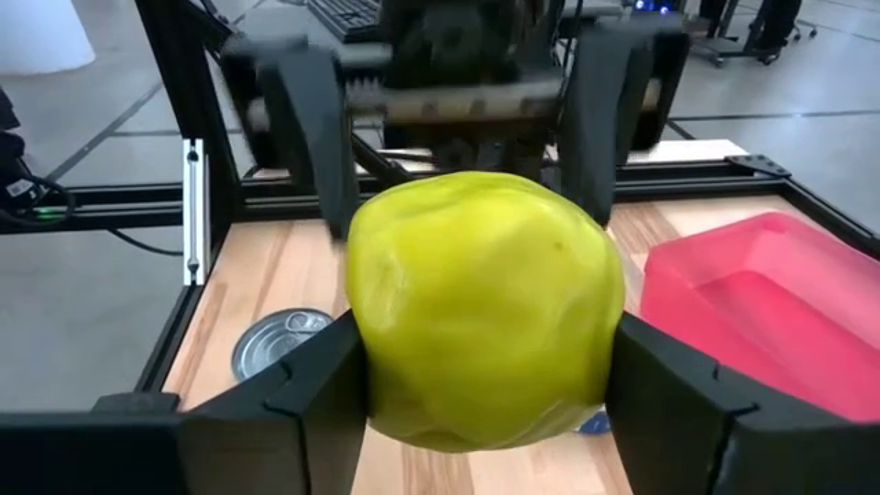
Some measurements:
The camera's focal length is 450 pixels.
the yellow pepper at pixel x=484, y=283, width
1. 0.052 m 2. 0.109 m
1.
